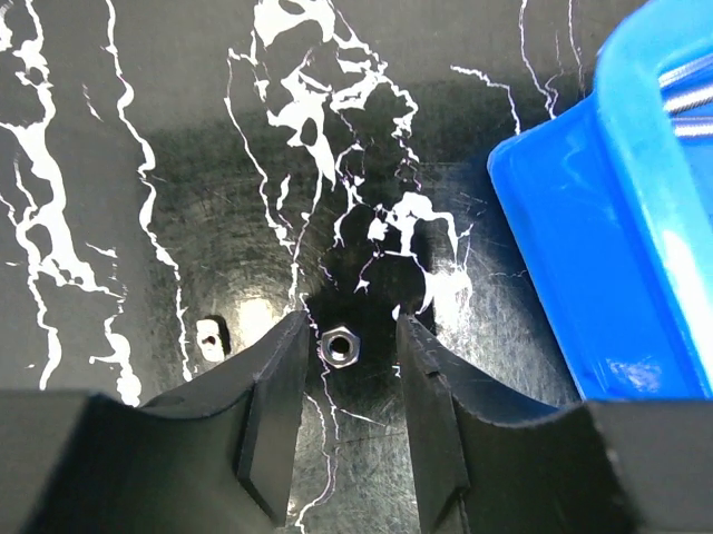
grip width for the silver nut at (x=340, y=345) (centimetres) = 1.5
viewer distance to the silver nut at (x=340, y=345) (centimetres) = 15.7
